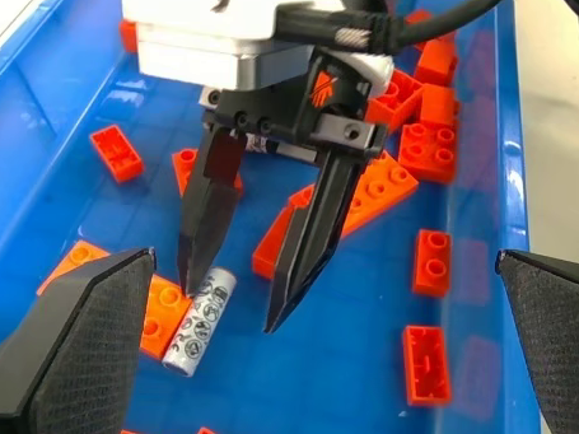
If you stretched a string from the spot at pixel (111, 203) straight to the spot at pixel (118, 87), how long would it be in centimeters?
8.6 cm
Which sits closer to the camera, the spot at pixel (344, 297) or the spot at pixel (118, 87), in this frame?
the spot at pixel (344, 297)
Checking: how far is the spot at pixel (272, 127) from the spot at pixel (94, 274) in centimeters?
11.4 cm
